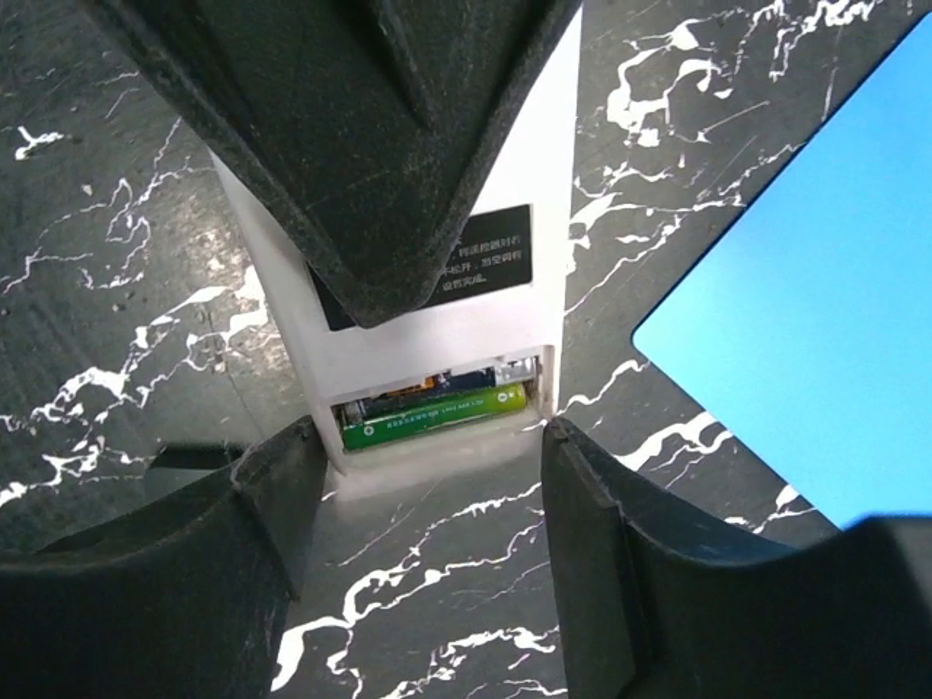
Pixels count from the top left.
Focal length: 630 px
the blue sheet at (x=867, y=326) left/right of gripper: Right.
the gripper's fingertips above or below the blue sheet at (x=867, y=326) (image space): Below.
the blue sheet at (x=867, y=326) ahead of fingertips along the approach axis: 9 centimeters.
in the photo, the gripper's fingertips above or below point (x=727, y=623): Above.
